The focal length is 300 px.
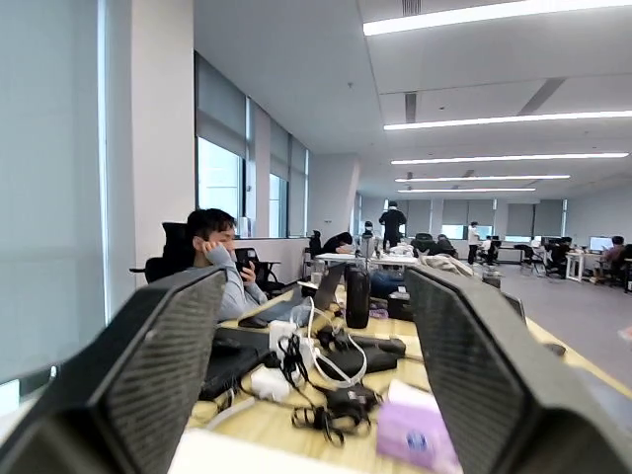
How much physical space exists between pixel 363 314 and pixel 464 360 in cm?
106.8

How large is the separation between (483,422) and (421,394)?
0.532m

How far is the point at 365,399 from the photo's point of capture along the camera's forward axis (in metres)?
0.573

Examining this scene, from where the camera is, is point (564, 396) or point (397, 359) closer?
point (564, 396)

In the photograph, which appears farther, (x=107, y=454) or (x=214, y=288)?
(x=214, y=288)

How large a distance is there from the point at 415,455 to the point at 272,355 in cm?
38.9

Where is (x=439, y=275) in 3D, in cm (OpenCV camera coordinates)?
(3.4, 0.6, 8.1)

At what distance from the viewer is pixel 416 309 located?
3.62 inches

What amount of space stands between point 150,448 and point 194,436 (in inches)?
20.36

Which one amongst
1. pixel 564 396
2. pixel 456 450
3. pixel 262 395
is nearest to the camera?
pixel 564 396

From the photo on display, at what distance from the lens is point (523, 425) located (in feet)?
0.166

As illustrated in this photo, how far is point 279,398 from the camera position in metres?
0.612

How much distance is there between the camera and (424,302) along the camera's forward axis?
0.282 feet

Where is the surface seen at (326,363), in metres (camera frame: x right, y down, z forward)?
(0.025, 0.262, 0.716)

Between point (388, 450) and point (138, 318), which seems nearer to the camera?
point (138, 318)

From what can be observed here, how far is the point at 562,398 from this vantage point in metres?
0.047

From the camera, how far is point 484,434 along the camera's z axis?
0.061 m

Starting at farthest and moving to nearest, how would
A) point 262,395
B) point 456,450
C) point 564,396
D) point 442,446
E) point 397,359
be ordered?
1. point 397,359
2. point 262,395
3. point 442,446
4. point 456,450
5. point 564,396

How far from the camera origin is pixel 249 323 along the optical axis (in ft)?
3.326

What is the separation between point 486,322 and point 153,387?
0.071m

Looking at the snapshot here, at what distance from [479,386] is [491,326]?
13 millimetres

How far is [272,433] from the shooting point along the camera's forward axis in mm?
513

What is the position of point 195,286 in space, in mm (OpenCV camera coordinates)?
(-31, 8, 78)
